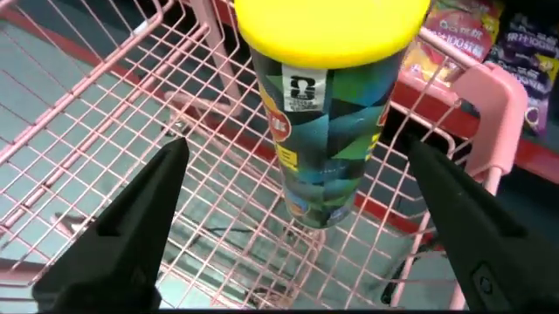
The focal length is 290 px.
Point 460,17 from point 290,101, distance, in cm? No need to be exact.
50 centimeters
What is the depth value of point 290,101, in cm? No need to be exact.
12 centimeters
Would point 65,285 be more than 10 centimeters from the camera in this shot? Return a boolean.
false
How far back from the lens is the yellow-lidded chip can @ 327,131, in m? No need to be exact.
0.13 meters
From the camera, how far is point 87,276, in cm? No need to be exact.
7 centimeters
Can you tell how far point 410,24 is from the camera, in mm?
91 millimeters
